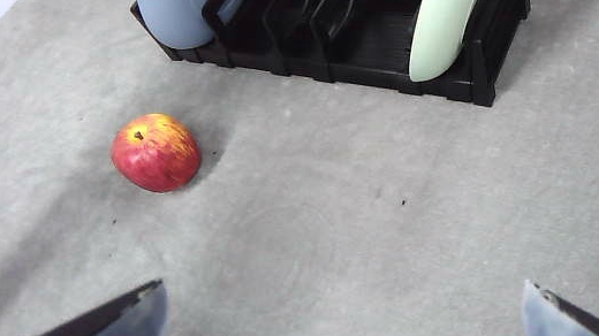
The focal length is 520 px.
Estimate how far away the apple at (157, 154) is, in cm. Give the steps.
Real size ≈ 7.6 cm
Edges: (127, 124), (186, 183)
Apparent size = √((186 − 127)² + (183 − 124)²) = 83 px
Depth = focal length × real size / apparent size = 520 × 7.6 / 83 = 47.6 cm
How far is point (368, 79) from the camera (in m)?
0.504
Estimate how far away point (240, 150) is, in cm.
52.2
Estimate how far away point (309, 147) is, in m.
0.496
